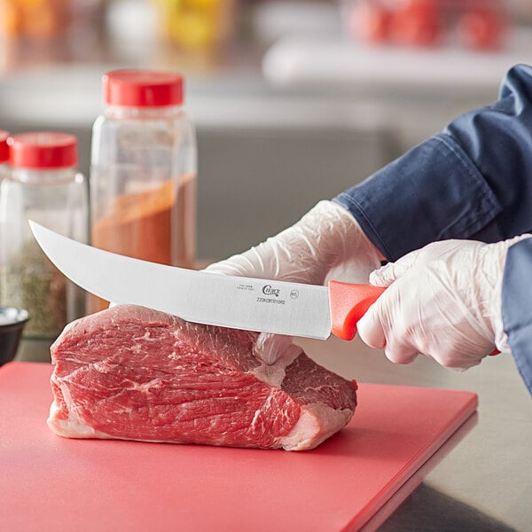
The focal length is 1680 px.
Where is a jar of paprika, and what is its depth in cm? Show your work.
Location: (144, 171)
Edge pixels: (105, 306), (141, 70)
Apparent size = √((141 - 105)² + (306 - 70)²) = 239 px
Physical size ≈ 22.9 cm
Distance from the camera = focal length · physical size / apparent size = 1680 · 22.9 / 239 = 161.0 cm
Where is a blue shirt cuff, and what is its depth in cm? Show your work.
Location: (422, 199)
Edge pixels: (353, 215), (488, 184)
Apparent size = √((488 - 353)² + (215 - 184)²) = 139 px
Physical size ≈ 12.5 cm
Distance from the camera = focal length · physical size / apparent size = 1680 · 12.5 / 139 = 151.1 cm
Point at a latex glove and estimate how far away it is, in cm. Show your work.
Location: (307, 259)
Edge pixels: (209, 271), (358, 225)
Apparent size = √((358 - 209)² + (271 - 225)²) = 156 px
Physical size ≈ 13.8 cm
Distance from the camera = focal length · physical size / apparent size = 1680 · 13.8 / 156 = 148.6 cm
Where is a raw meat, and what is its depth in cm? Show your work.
Location: (189, 385)
Edge pixels: (56, 366), (354, 409)
Apparent size = √((354 - 56)² + (409 - 366)²) = 301 px
Physical size ≈ 24.3 cm
Distance from the camera = focal length · physical size / apparent size = 1680 · 24.3 / 301 = 135.6 cm
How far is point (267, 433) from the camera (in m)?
1.346
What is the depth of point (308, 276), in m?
1.475
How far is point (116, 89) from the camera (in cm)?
158.8
